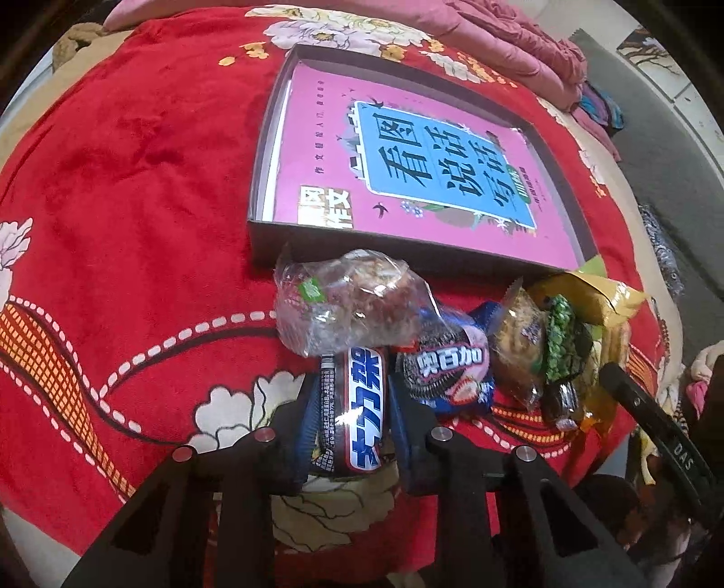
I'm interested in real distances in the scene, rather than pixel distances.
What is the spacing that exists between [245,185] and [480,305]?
0.505ft

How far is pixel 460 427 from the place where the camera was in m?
0.137

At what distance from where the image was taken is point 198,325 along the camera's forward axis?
110 millimetres

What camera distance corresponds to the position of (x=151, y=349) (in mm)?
98

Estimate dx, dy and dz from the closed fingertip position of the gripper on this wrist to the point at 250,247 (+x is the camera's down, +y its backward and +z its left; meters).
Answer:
(-0.067, -0.001, 0.053)

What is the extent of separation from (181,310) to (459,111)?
326mm

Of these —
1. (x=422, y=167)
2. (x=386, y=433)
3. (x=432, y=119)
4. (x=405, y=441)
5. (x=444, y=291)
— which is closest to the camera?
(x=405, y=441)

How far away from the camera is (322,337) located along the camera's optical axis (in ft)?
0.316

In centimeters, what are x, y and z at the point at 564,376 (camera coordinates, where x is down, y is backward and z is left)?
(3.8, -12.4, -11.9)

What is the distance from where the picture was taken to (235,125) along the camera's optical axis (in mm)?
153

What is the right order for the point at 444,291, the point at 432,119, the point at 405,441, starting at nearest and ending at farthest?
the point at 405,441 < the point at 444,291 < the point at 432,119

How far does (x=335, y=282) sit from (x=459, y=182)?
0.532 ft

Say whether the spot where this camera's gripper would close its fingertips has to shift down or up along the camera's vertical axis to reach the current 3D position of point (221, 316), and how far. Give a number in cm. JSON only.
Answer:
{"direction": "up", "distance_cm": 3.2}

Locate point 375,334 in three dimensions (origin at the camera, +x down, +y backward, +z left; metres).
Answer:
(0.009, -0.101, -0.007)

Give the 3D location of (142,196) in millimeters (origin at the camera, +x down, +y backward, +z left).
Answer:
(-68, -121, 128)

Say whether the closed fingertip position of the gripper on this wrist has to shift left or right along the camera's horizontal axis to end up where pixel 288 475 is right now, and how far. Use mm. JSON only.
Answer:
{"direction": "left", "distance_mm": 18}

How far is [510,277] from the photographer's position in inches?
6.63

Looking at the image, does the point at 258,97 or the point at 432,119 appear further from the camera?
the point at 432,119

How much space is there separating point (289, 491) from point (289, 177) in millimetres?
159

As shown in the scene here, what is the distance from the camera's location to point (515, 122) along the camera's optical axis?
0.830 feet

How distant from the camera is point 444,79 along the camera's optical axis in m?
0.214

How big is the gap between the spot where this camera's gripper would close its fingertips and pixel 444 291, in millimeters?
75

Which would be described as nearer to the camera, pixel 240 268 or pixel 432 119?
pixel 240 268

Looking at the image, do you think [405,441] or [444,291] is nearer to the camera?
[405,441]

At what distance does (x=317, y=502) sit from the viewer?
102mm

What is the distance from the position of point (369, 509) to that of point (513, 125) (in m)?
0.412
